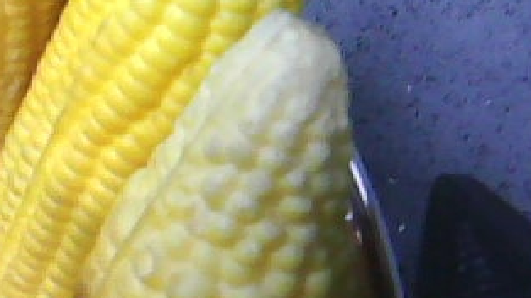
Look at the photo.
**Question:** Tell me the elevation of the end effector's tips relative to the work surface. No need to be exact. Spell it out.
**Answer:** One hundred seventy-seven millimetres.

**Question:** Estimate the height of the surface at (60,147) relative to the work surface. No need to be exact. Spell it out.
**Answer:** One hundred fifty-one millimetres.

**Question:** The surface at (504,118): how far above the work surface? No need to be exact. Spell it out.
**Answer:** Zero millimetres.

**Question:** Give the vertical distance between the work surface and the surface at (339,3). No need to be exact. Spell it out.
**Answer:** Zero millimetres.

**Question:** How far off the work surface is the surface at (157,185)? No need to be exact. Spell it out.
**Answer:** One hundred eighty-six millimetres.

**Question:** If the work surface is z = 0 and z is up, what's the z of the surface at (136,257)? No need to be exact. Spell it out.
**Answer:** One hundred eighty-one millimetres.

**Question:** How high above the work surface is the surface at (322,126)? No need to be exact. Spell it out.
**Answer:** One hundred ninety-seven millimetres.

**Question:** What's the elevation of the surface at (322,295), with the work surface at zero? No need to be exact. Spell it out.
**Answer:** One hundred eighty millimetres.

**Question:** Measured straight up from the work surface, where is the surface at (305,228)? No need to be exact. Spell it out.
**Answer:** One hundred eighty-nine millimetres.

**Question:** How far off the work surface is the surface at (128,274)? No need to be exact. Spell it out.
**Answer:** One hundred seventy-nine millimetres.

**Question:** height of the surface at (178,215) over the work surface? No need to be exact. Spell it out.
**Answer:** One hundred eighty-nine millimetres.

